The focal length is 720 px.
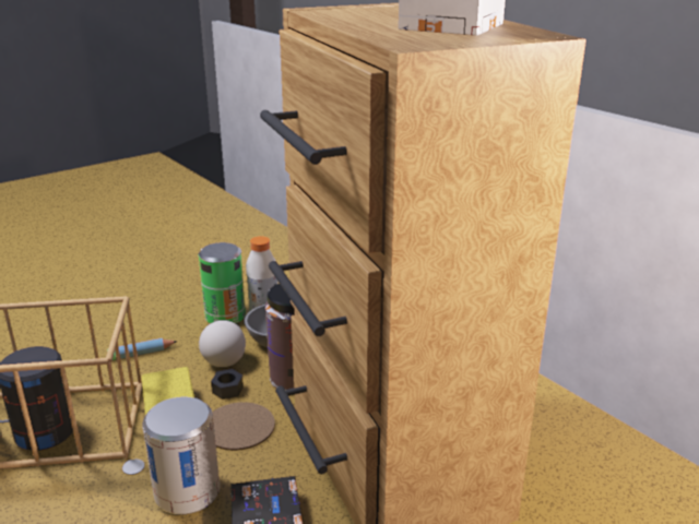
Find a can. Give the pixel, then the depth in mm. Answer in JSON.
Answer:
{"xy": [181, 454], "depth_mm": 754}

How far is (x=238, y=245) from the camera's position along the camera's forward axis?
4.684 feet

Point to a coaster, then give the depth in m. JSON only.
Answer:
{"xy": [241, 426], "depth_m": 0.923}

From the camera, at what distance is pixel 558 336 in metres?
1.252

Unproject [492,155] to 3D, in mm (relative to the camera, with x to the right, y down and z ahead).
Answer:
(114, -85, 573)

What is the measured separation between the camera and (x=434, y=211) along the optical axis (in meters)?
0.574

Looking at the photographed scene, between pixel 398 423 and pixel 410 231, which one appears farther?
pixel 398 423

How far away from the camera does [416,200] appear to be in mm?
564

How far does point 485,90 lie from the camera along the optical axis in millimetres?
546

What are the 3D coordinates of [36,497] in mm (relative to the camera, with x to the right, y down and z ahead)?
(-356, 268, 818)

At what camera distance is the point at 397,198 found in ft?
1.824

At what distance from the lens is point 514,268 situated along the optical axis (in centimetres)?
63.2

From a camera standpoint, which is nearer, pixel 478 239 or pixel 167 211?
pixel 478 239

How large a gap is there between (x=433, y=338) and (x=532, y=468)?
12.79 inches

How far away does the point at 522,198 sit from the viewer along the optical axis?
603mm

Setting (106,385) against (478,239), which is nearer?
(478,239)

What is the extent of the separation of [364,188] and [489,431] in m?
0.291

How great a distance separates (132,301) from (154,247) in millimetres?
219

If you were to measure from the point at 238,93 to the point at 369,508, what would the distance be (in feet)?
4.703
